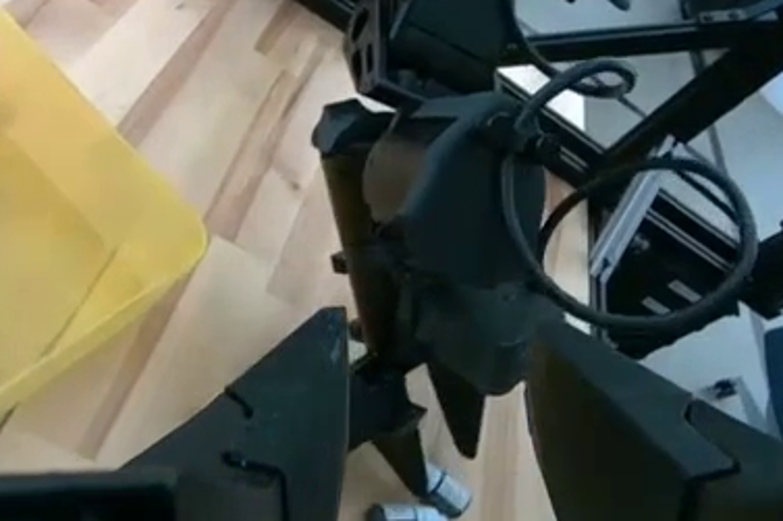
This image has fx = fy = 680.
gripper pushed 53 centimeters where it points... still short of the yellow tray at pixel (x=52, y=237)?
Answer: no
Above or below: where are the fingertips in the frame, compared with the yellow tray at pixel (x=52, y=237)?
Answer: below
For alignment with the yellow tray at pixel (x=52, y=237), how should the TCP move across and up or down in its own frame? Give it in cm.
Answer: 19.2 left, then 7.7 down
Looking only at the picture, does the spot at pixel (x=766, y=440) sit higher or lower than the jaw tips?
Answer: lower
